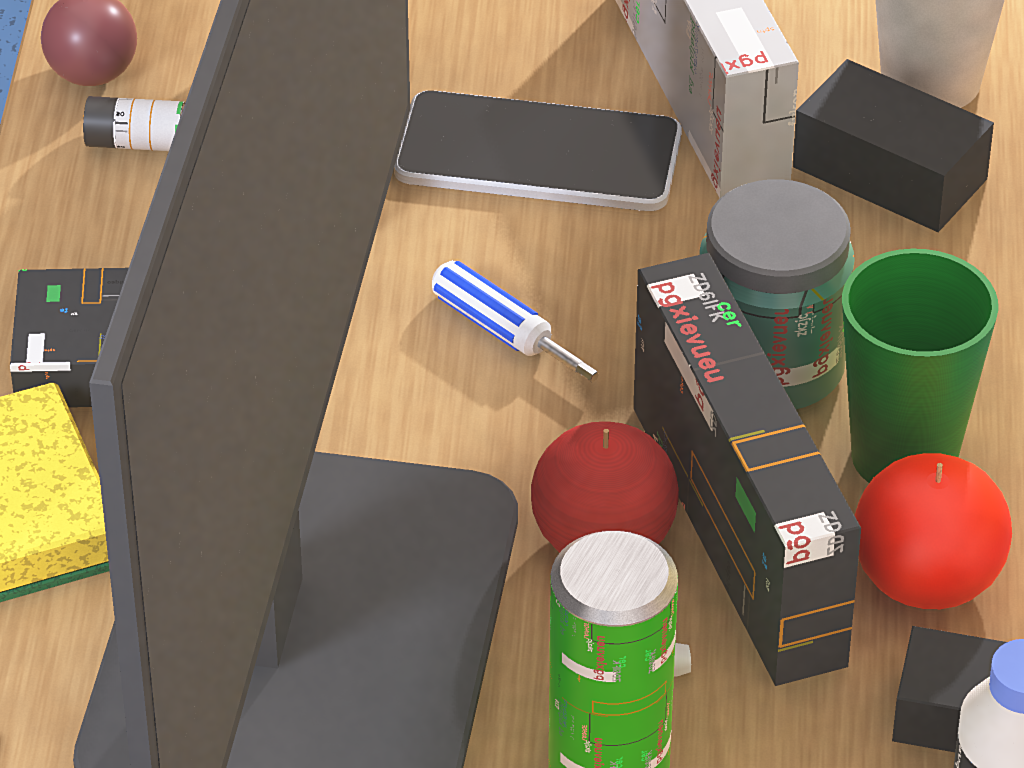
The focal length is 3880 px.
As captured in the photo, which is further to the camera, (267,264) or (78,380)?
(78,380)

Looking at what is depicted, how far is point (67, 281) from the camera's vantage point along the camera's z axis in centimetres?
188.7

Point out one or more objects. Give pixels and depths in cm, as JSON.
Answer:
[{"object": "battery", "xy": [130, 123], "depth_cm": 198.4}, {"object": "phone", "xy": [539, 150], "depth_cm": 198.9}]

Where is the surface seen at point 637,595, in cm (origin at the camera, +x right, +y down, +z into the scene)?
(5.2, 8.7, 160.3)

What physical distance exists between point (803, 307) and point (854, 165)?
0.570ft

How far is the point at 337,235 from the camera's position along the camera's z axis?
1.702m

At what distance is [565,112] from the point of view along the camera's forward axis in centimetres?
201.0

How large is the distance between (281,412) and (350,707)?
0.172m

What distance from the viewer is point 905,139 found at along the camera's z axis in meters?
1.950

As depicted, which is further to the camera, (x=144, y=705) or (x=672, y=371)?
(x=672, y=371)

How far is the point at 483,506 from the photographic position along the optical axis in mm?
1809

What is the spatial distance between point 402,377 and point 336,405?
37 mm

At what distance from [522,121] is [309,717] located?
0.414 meters

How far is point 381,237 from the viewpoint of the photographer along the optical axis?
1955mm

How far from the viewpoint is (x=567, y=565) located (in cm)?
161.4

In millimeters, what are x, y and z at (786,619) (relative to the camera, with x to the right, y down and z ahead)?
(121, 104, 1713)

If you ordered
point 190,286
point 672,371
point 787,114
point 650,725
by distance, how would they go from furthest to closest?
point 787,114, point 672,371, point 650,725, point 190,286

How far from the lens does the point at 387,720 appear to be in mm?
1717
